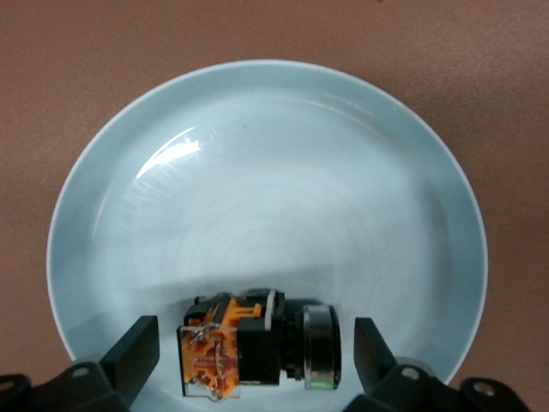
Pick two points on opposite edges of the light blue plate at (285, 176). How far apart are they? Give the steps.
Physical size ≈ 17.8 cm
Edges: (50, 236), (484, 236)
Size in pixels = 484 - 50 = 434 px
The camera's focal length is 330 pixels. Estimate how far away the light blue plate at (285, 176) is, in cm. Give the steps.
Depth = focal length · physical size / size in pixels = 330 · 17.8 / 434 = 13.5 cm
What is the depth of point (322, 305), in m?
0.16
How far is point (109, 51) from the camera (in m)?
0.14
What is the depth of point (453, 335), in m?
0.15
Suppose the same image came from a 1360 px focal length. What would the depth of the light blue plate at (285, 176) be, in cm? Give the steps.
Depth = focal length · physical size / size in pixels = 1360 · 17.8 / 434 = 55.8 cm
